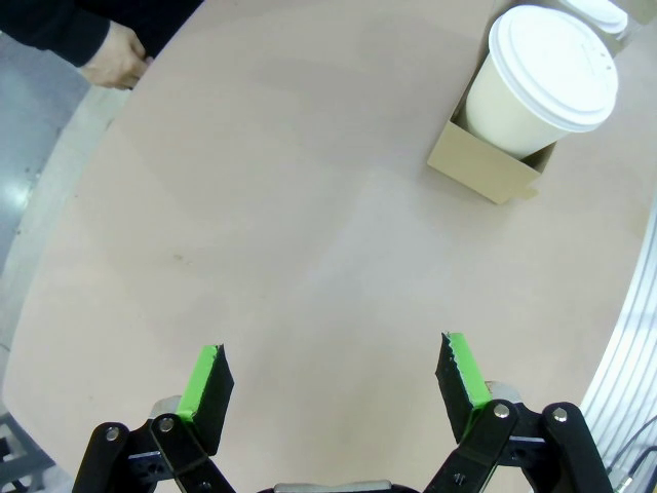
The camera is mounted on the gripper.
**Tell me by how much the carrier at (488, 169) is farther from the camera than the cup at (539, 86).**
11 centimetres

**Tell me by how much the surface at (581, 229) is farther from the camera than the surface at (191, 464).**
25 centimetres

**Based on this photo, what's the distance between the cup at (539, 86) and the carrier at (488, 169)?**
12 centimetres

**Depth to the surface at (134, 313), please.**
34 centimetres

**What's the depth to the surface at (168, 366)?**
33 centimetres

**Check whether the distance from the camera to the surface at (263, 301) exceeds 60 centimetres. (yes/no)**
No

